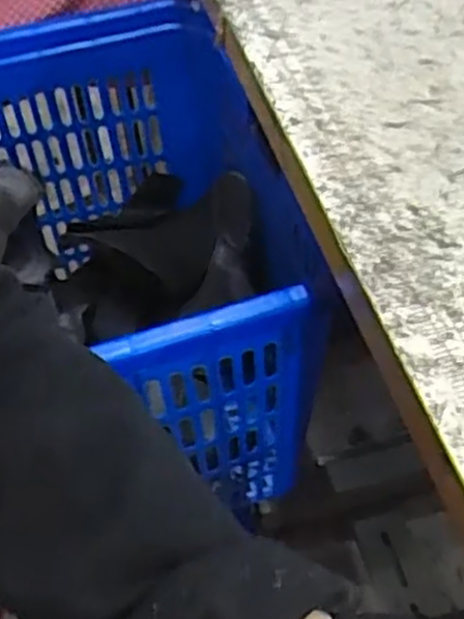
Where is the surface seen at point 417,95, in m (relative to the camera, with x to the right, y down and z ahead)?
(0.129, -0.147, 0.545)

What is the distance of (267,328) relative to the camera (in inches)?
22.66

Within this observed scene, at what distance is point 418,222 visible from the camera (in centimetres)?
45.8

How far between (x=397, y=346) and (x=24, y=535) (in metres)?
0.213

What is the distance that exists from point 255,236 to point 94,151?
0.270 metres

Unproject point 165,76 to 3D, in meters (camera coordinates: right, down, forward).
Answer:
(-0.081, -0.283, 0.966)

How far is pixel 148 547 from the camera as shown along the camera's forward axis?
0.255 metres

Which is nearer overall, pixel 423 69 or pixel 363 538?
pixel 423 69

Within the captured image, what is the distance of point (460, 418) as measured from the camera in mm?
362

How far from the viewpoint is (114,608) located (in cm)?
24.6

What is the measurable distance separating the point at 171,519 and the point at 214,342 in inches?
12.32

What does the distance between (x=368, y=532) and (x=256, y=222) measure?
512mm

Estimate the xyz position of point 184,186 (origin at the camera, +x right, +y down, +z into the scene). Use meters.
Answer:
(-0.064, -0.167, 1.071)

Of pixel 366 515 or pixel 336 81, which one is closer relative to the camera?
pixel 336 81

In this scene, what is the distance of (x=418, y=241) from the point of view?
1.463 ft

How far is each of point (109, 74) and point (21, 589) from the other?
2.664 feet

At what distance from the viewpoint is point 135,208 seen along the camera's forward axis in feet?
3.461

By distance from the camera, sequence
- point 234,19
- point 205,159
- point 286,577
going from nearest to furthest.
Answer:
point 286,577 → point 234,19 → point 205,159

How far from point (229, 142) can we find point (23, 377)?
30.46 inches

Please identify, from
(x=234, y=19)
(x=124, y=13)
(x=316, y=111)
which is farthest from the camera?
(x=124, y=13)

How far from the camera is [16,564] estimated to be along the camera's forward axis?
0.253 m

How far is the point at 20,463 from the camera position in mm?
256

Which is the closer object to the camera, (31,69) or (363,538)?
(31,69)
